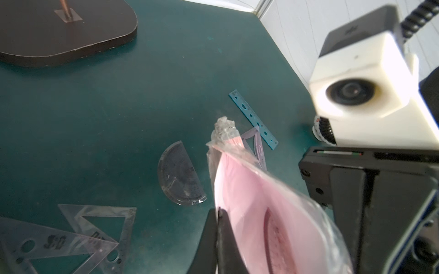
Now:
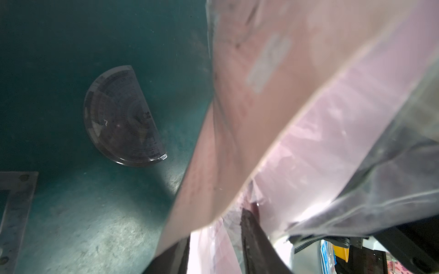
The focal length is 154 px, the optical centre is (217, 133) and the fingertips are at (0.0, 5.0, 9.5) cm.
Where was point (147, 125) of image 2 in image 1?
[191, 176]
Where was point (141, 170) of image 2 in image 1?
[190, 208]
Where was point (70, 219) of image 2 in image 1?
[149, 240]
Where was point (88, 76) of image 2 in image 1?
[160, 151]
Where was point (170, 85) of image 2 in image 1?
[205, 147]
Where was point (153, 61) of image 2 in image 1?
[193, 135]
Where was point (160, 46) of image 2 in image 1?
[196, 124]
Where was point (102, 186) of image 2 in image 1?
[166, 219]
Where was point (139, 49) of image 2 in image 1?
[185, 130]
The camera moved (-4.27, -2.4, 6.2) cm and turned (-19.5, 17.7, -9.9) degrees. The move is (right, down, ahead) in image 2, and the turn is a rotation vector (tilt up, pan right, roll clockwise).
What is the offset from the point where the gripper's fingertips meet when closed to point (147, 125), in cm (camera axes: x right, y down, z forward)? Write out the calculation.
Same point in image 1: (191, 176)
Lens distortion: small, but non-square pixels can throw off triangulation
Depth by eye ~ 16.3 cm
Right of the camera = (x - centre x) * depth / focal length = (147 - 217) * 16.3 / 154 = -7.4 cm
Down from the camera = (y - centre y) * depth / focal length = (125 - 133) * 16.3 / 154 = -0.8 cm
Offset = (right, down, depth) - fingertips = (-7.4, -0.8, 16.3) - (0.0, 5.0, 9.5) = (-7.4, -5.8, 6.8) cm
Between the fingers? no
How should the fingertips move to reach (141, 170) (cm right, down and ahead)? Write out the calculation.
Same point in image 1: (190, 208)
Lens distortion: small, but non-square pixels can throw off triangulation
Depth by eye ~ 15.7 cm
Right of the camera ~ -7.8 cm
Down from the camera ~ 3.6 cm
Offset = (right, down, depth) - fingertips = (-7.8, 3.6, 15.7) - (0.0, 5.0, 9.5) = (-7.8, -1.4, 6.2) cm
Between the fingers? no
